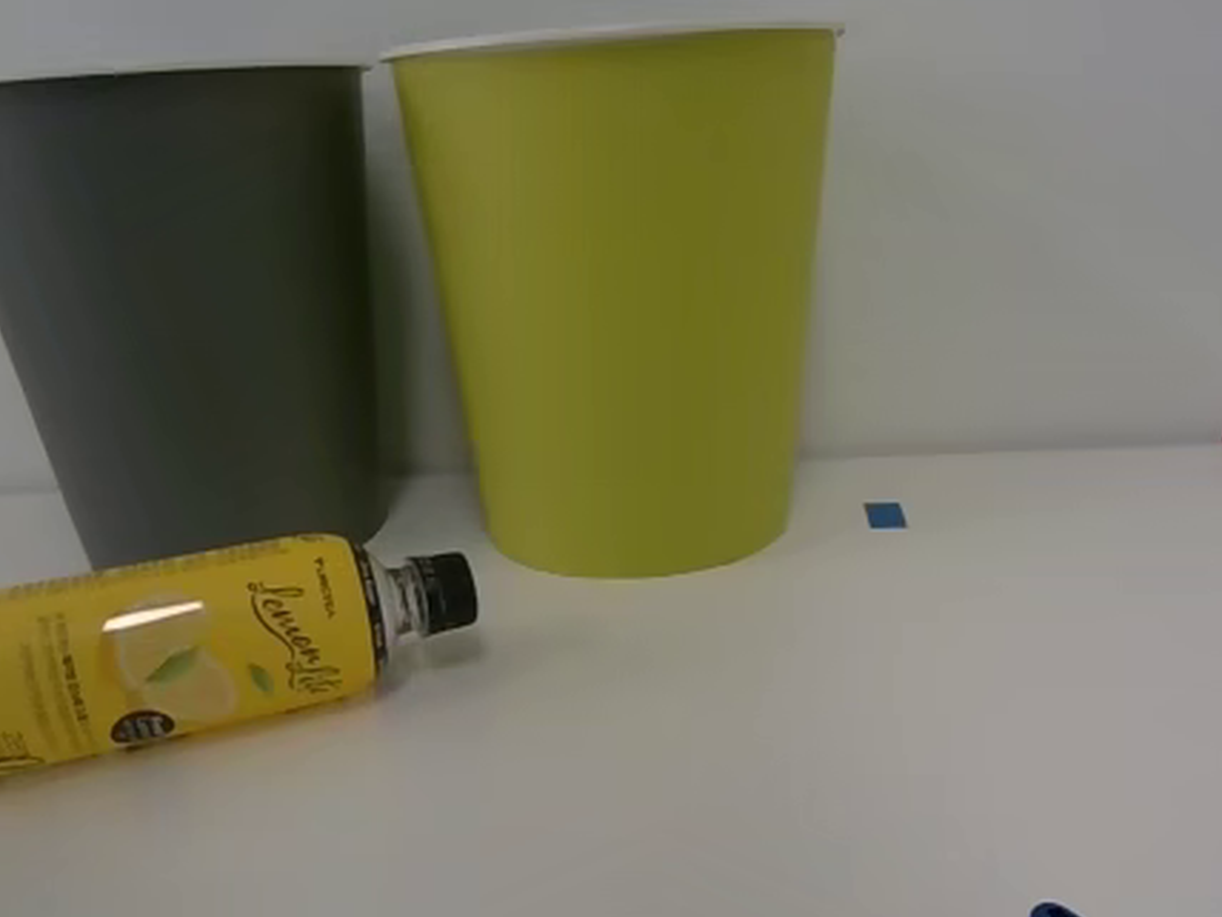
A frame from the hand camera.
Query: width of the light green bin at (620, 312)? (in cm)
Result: roughly 16.9 centimetres
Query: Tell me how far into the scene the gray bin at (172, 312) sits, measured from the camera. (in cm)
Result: About 48.3 centimetres.
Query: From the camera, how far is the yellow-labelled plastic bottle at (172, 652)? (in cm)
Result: About 38.5 centimetres from the camera.
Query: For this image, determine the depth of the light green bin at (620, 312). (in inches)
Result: About 18.6 inches from the camera.
